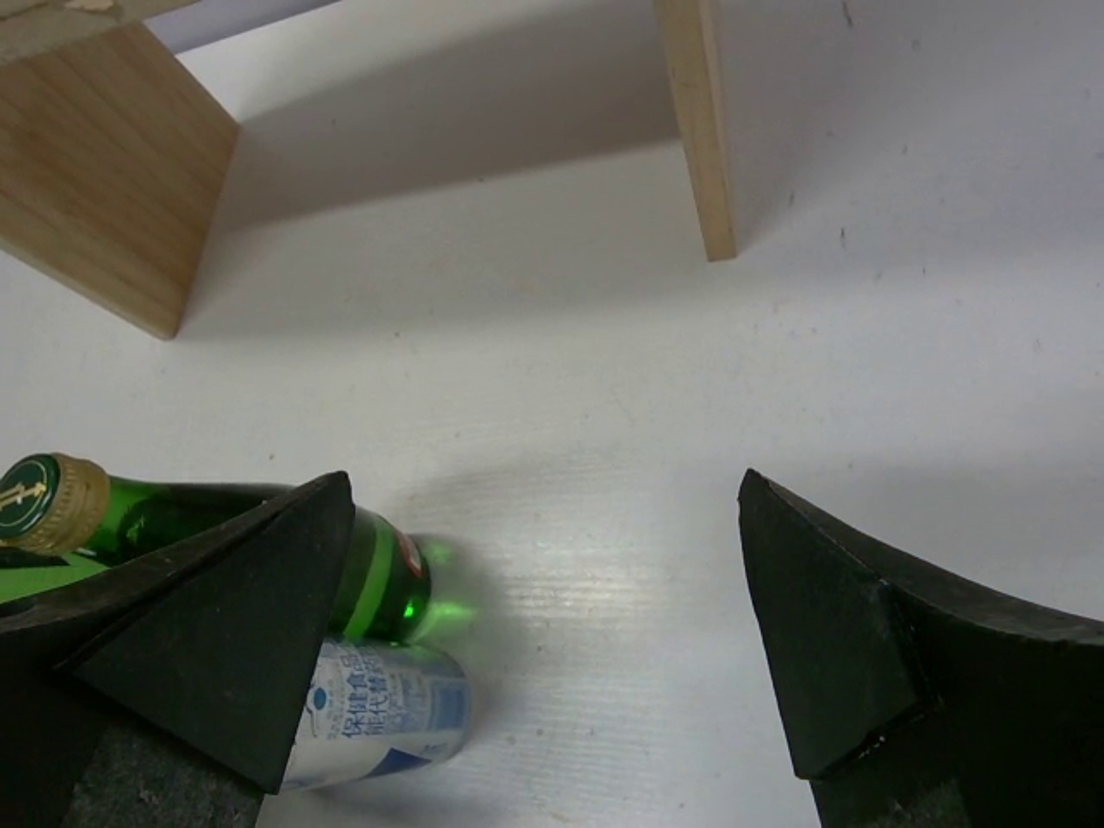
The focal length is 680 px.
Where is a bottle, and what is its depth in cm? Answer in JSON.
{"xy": [62, 508], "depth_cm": 18.5}
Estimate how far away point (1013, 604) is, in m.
0.08
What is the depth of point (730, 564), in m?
0.30
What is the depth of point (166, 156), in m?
0.47
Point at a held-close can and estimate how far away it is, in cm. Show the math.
Location: (388, 706)
Edges: (373, 777), (387, 644)
Size in the image = sqrt((387 - 373)^2 + (777 - 644)^2) = 134 px
True size: about 4.8 cm
Depth = focal length * true size / size in the image = 680 * 4.8 / 134 = 24.4 cm
